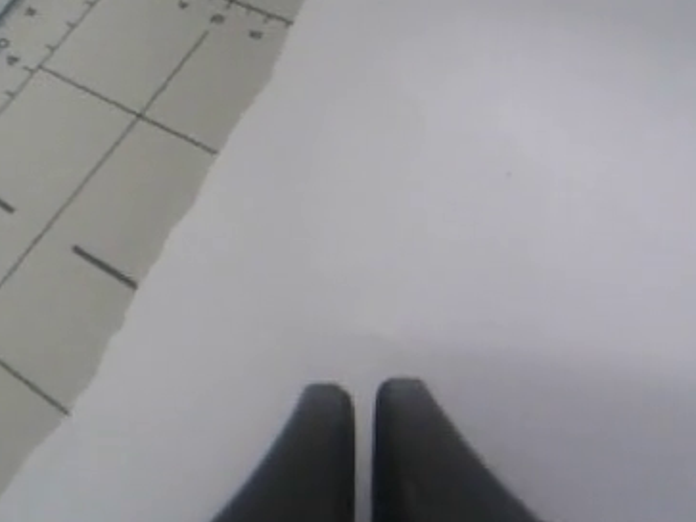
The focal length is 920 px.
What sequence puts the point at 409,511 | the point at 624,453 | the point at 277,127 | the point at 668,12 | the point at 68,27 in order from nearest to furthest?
the point at 409,511
the point at 624,453
the point at 668,12
the point at 277,127
the point at 68,27

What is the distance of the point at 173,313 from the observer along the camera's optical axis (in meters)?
0.15

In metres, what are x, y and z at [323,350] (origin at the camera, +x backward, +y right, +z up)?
(-0.140, -0.004, -0.014)

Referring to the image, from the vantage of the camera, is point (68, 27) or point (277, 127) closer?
point (277, 127)

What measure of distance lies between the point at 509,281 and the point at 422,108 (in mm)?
35

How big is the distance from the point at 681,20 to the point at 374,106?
50 mm

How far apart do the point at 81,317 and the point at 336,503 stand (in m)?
0.09

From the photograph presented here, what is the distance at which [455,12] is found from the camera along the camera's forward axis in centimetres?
15.6

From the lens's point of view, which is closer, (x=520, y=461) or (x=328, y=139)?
(x=520, y=461)

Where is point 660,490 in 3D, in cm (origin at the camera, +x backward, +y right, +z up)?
(-11.5, 3.8, -2.8)

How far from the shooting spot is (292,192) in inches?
6.11

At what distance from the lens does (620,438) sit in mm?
119

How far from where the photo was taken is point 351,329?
0.14m

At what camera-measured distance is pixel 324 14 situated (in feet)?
0.56

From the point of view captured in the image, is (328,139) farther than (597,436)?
Yes

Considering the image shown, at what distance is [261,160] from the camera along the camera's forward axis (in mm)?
161

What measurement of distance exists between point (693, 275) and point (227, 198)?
0.254 feet

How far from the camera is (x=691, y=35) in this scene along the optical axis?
138mm

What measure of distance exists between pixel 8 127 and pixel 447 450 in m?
0.13

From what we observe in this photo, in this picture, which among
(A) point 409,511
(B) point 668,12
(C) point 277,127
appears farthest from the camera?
(C) point 277,127

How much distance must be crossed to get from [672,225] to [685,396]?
0.02m

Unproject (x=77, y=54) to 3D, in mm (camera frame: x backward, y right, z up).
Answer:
(-189, -55, 42)

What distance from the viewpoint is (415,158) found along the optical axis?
14.8cm
